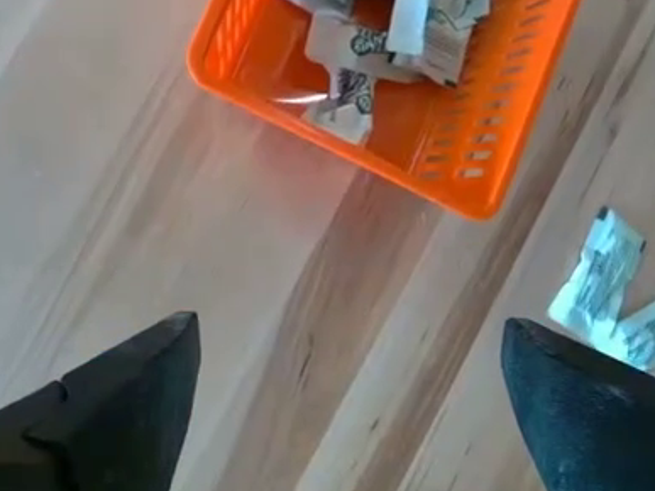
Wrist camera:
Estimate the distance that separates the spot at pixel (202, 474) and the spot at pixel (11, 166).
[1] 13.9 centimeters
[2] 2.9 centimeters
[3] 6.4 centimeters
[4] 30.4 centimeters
1
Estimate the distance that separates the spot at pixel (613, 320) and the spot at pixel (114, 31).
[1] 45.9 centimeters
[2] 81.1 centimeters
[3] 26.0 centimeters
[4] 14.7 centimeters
3
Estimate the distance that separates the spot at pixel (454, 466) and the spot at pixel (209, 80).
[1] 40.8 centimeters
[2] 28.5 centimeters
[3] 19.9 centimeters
3
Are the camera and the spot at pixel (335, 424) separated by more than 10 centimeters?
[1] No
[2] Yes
2
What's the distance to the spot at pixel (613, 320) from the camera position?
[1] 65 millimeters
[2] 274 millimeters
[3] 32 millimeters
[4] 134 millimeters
2
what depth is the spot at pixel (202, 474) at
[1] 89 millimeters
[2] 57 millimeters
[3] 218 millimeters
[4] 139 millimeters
3
